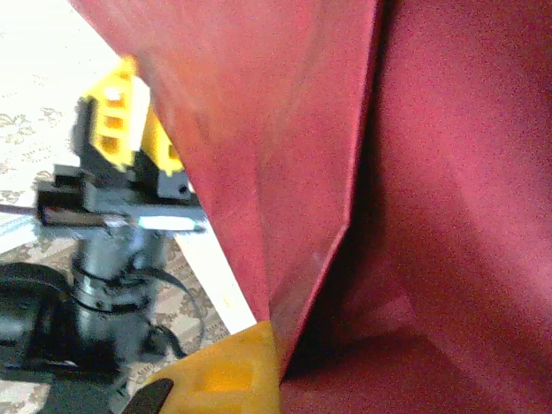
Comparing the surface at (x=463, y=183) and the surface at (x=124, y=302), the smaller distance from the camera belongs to the surface at (x=463, y=183).
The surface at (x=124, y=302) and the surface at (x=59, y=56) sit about 0.48 meters from each other.
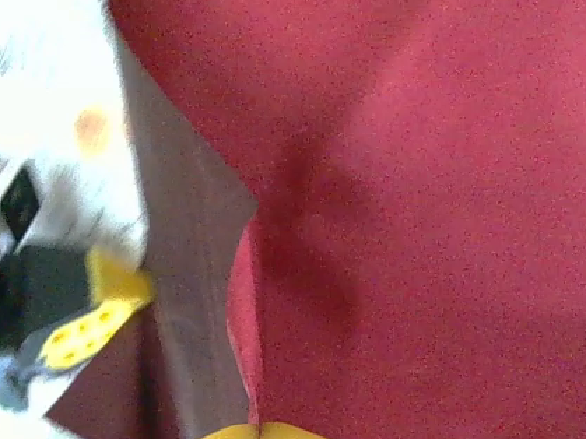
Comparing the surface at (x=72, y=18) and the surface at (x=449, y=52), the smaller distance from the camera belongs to the surface at (x=449, y=52).
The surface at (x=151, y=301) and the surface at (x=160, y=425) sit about 0.07 meters from each other.
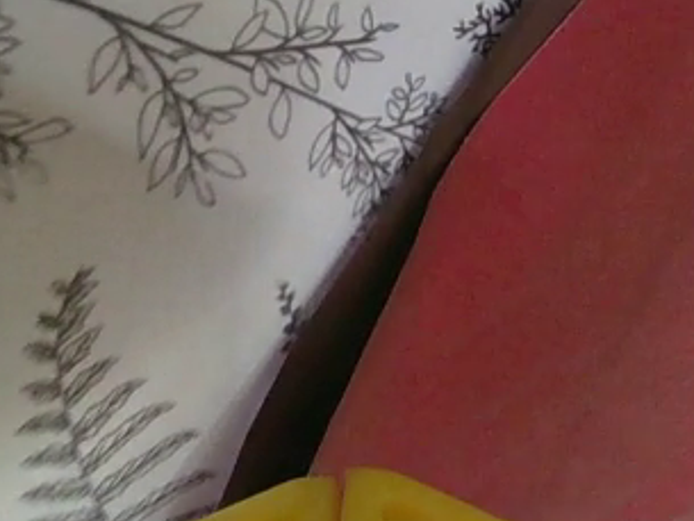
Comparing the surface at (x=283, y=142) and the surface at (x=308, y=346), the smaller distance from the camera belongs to the surface at (x=283, y=142).
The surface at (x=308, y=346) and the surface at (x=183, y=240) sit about 0.03 meters from each other.
